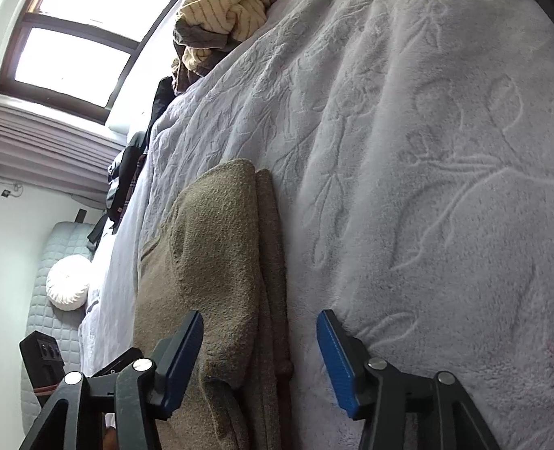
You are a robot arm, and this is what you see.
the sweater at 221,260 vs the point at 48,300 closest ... The sweater at 221,260.
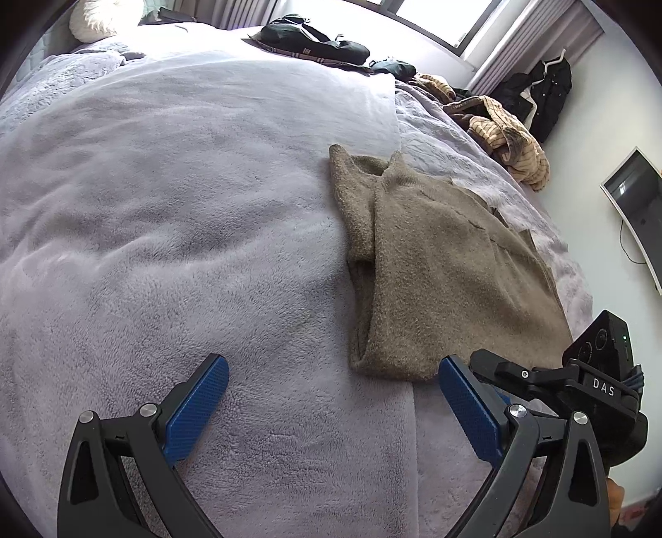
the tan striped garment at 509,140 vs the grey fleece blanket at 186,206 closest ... The grey fleece blanket.
